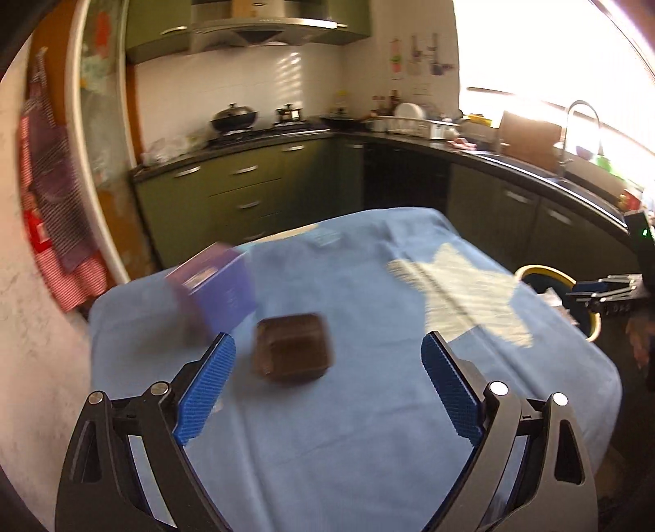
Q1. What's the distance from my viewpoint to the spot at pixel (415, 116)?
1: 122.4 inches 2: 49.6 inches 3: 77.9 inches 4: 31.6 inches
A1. 2: 49.6 inches

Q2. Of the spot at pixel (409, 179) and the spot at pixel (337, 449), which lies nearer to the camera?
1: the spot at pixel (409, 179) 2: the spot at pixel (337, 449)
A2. 2: the spot at pixel (337, 449)

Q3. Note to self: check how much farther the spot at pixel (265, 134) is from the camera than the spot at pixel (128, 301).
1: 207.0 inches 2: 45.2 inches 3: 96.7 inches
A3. 2: 45.2 inches

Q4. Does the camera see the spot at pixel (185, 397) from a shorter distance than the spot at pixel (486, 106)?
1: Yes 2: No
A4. 1: Yes

